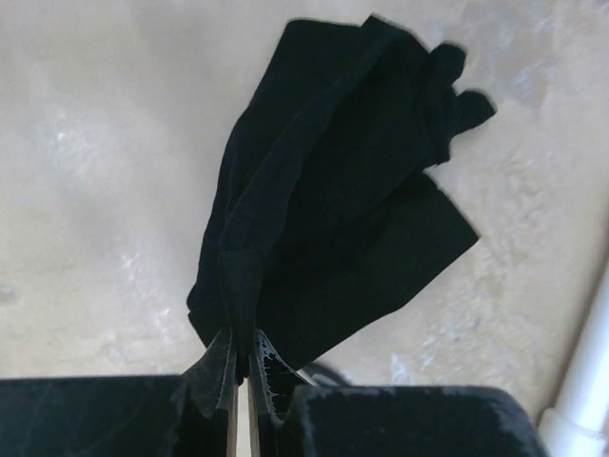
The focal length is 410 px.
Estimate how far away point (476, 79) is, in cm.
26.7
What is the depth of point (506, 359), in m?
0.285
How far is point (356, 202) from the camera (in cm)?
26.5
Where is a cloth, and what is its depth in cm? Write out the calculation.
Location: (336, 228)
Edge pixels: (309, 361), (393, 25)
Size in the image = √((393 - 309)² + (361 - 25)²) = 346 px
True size ≈ 22.3 cm
Distance = focal length · true size / size in the image = 410 · 22.3 / 346 = 26.4 cm
